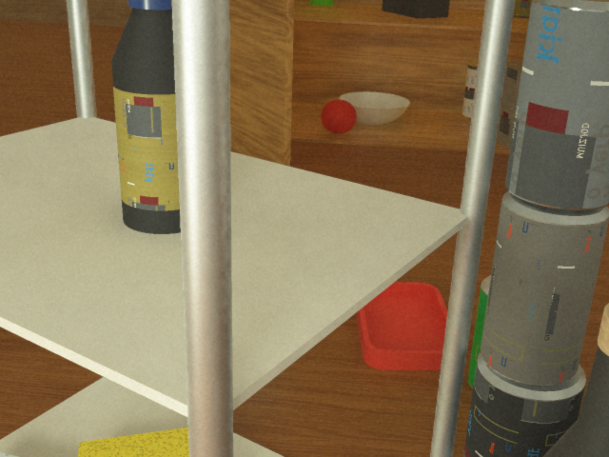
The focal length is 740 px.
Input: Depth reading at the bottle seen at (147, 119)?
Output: Maybe 41.5 cm.
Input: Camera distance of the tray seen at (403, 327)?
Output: Around 89.2 cm.
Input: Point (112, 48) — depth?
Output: 252.3 cm, roughly.
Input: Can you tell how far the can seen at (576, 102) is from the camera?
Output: It's about 40.9 cm away.
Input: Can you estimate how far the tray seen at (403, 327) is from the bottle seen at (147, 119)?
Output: It comes to 55.0 cm.
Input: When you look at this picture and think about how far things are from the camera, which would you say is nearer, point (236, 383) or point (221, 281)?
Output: Point (221, 281), by the look of it.
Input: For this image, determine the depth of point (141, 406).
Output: 73.7 cm, roughly.
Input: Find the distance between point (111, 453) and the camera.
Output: Roughly 62.2 cm.
